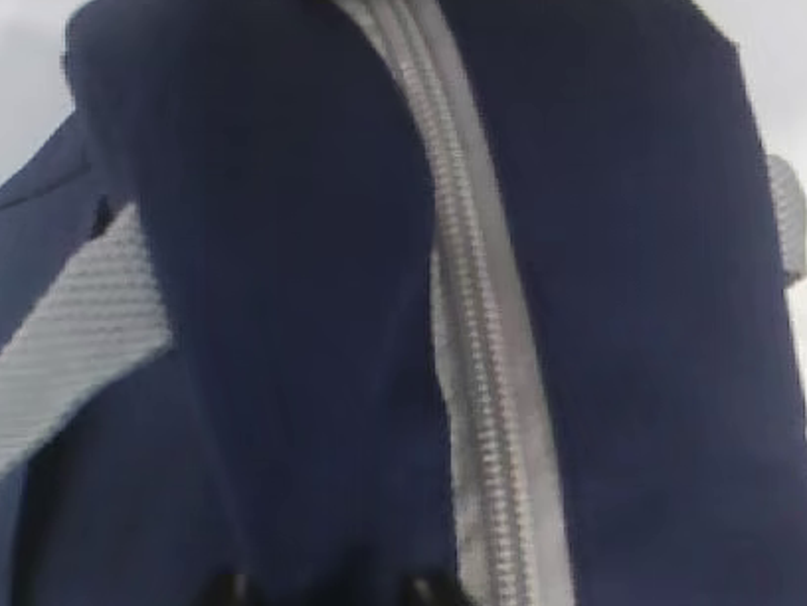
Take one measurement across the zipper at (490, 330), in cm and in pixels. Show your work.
Physical size ~ 1.3 cm
Edge pixels: (433, 344), (529, 322)
Apparent size = sqrt((529 - 433)**2 + (344 - 322)**2) = 98 px
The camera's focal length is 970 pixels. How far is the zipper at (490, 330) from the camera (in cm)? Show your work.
Distance = focal length * physical size / apparent size = 970 * 1.3 / 98 = 12.9 cm
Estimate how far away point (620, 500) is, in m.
0.135
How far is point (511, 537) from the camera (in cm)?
12.1
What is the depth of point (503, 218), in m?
0.126
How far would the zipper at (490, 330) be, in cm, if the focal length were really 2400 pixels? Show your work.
Distance = focal length * physical size / apparent size = 2400 * 1.3 / 98 = 31.8 cm
